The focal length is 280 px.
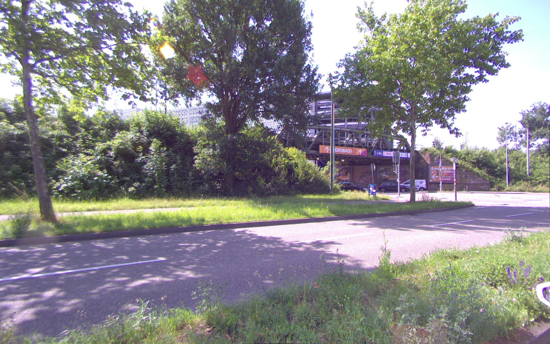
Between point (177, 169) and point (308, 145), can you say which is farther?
point (308, 145)

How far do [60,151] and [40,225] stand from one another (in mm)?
15643

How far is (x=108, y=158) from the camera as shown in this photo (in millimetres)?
20112

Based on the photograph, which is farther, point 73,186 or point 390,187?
point 390,187

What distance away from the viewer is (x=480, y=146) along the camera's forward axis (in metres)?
52.7

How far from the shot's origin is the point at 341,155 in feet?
158

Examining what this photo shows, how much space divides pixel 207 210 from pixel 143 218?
247 centimetres

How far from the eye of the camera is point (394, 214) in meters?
13.3

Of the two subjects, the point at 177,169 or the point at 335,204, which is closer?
the point at 335,204

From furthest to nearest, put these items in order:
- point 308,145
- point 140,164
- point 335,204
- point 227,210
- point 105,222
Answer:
point 308,145 → point 140,164 → point 335,204 → point 227,210 → point 105,222

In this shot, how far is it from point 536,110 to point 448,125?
60.4 meters

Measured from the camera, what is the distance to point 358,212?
12597 mm

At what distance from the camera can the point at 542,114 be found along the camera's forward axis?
60237 mm

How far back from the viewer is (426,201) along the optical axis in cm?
1689

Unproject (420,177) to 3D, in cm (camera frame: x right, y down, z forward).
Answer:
(2182, 54, 4278)

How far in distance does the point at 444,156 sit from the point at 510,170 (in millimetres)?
10393

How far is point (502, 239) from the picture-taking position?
5.76 metres

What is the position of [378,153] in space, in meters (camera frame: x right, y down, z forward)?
(15.85, -3.08, 44.01)

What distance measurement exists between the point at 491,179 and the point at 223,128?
4389cm

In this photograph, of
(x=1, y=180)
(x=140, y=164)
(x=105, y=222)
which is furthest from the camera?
(x=140, y=164)

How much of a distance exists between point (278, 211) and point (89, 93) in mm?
9226

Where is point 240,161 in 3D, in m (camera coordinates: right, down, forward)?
(-2.78, -0.92, 21.50)

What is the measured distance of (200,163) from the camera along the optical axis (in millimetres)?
21544
